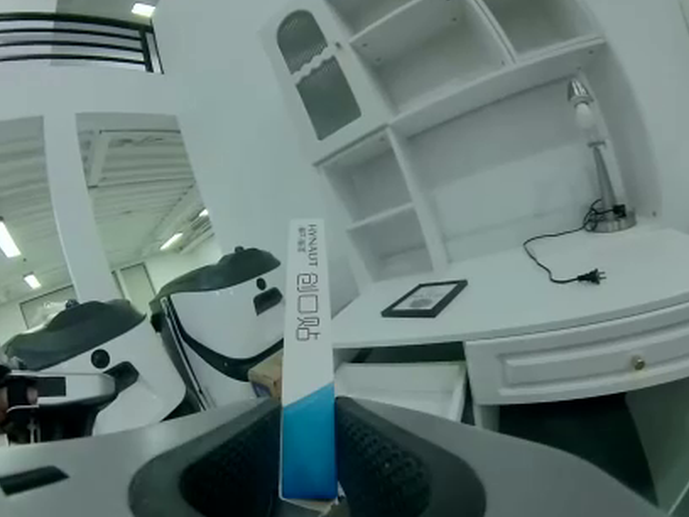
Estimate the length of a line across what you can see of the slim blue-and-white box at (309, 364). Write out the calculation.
Actual span ≈ 2.3 cm
Edge pixels: (282, 364), (333, 364)
Apparent span = 333 - 282 = 51 px
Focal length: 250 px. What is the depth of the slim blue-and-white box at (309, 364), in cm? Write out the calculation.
Depth = focal length · actual span / apparent span = 250 · 2.3 / 51 = 11.3 cm
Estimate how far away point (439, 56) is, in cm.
68.5
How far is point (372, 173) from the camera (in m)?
0.975
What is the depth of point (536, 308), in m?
0.366
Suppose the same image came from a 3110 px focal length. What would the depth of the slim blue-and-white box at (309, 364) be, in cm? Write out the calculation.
Depth = focal length · actual span / apparent span = 3110 · 2.3 / 51 = 140.3 cm
